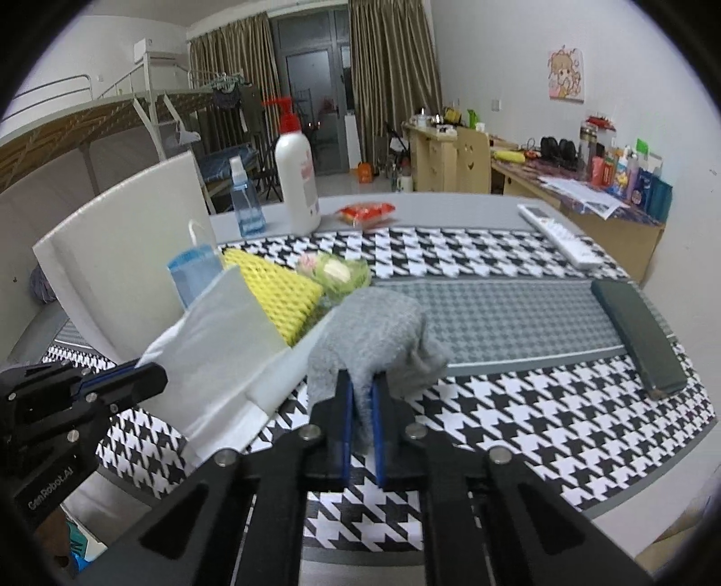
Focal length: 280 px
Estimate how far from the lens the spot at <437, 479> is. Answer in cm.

roughly 6.1 centimeters

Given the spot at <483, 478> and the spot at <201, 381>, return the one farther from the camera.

the spot at <201, 381>

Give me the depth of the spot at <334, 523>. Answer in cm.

roughly 11.4 centimeters

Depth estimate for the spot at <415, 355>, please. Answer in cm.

roughly 12.6 centimeters

